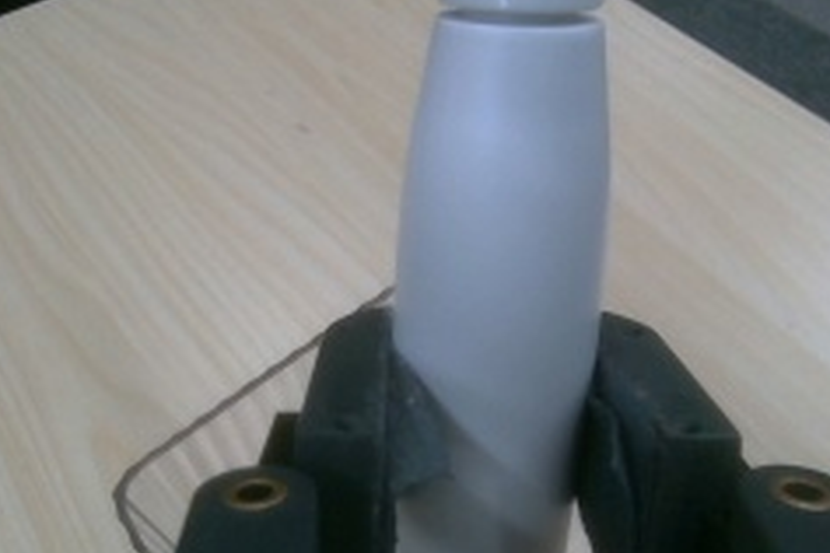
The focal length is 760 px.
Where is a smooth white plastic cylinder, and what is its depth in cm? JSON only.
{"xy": [509, 159], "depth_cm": 7.6}
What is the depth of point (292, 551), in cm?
6.1
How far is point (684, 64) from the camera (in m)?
0.394
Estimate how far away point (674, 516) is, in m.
0.072
